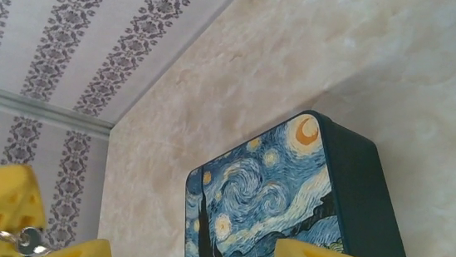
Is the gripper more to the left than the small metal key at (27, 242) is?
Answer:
no
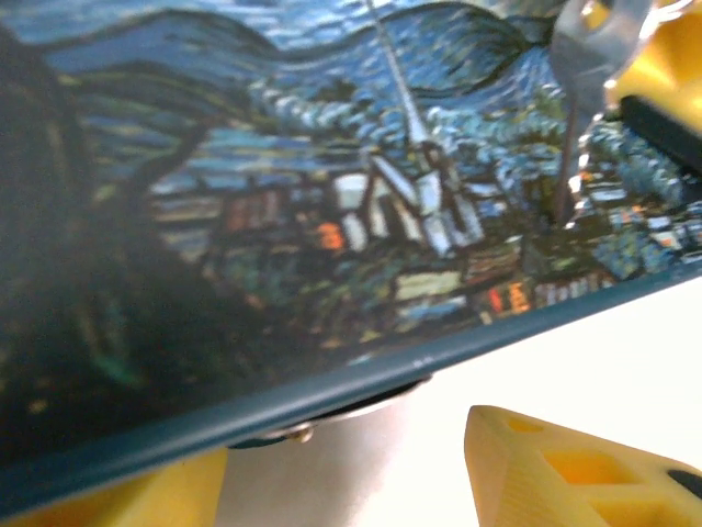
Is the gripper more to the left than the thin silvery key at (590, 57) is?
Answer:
yes
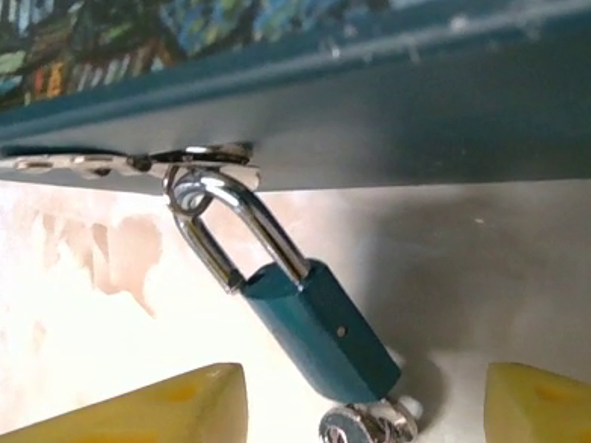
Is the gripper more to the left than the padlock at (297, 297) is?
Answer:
no
